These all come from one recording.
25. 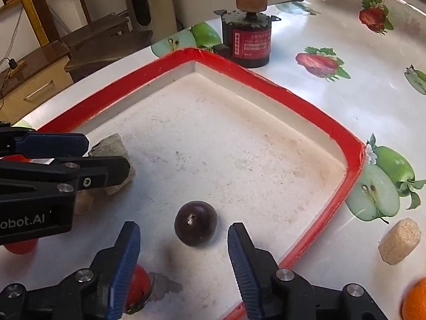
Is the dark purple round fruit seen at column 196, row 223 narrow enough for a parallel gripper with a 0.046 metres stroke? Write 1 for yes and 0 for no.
1
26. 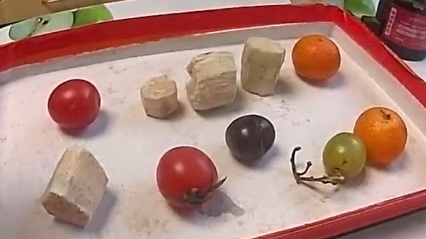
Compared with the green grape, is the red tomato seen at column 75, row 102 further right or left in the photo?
left
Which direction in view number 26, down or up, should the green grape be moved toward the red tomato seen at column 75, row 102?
up
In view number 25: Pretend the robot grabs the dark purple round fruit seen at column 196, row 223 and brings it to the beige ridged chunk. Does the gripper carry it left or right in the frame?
left
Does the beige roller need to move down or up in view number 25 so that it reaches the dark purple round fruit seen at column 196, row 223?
down
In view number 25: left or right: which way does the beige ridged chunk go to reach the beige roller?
right
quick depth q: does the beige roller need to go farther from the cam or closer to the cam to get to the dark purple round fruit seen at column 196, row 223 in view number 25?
closer
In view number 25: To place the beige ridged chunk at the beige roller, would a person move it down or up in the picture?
up
